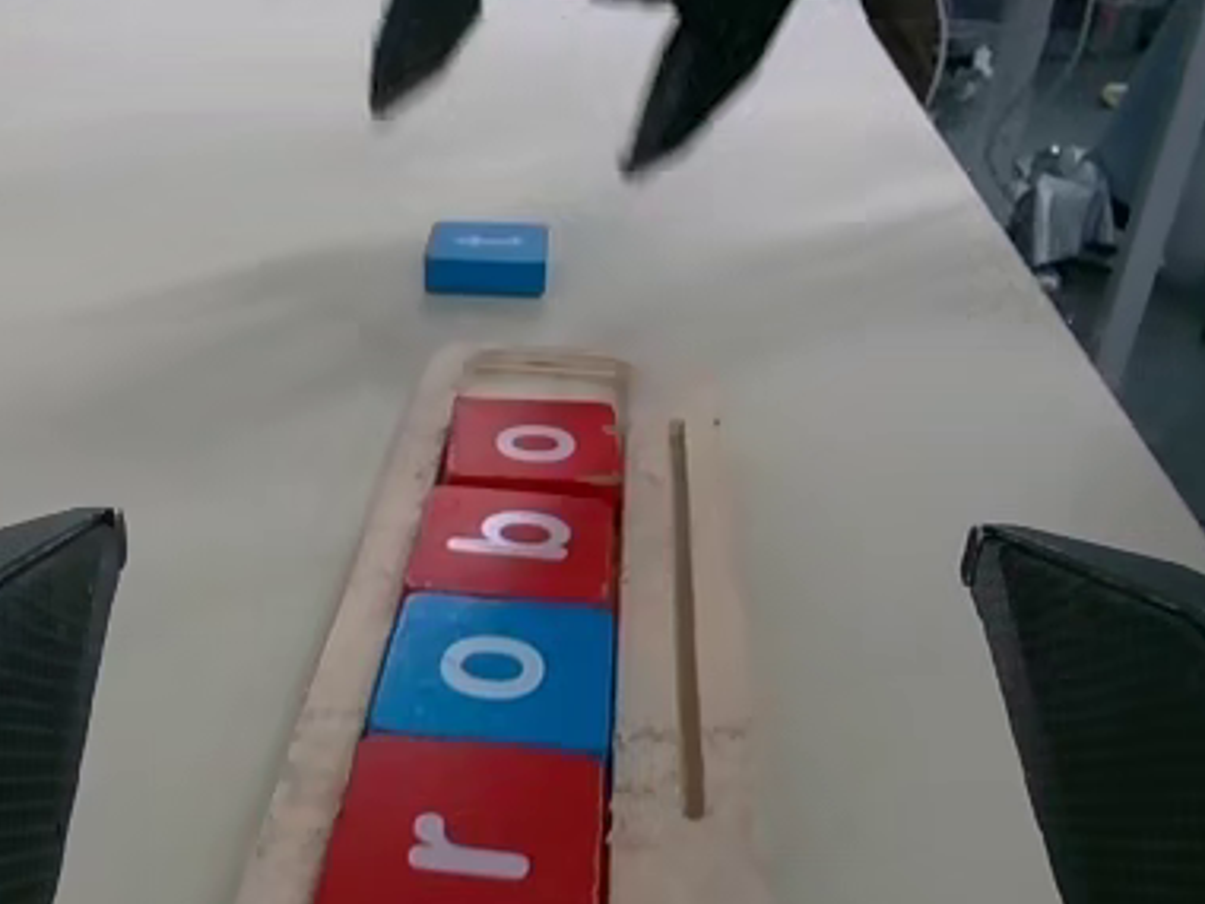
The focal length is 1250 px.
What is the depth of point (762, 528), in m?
0.23
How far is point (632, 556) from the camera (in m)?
0.21
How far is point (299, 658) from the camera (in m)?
0.20
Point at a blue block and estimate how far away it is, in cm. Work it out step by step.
Position in the image: (505, 674)
Edges: (387, 657), (610, 685)
Apparent span = sqrt((610 - 387)^2 + (685 - 657)^2) = 225 px
Real span ≈ 3.2 cm
Depth = focal length * real span / apparent span = 1250 * 3.2 / 225 = 17.8 cm
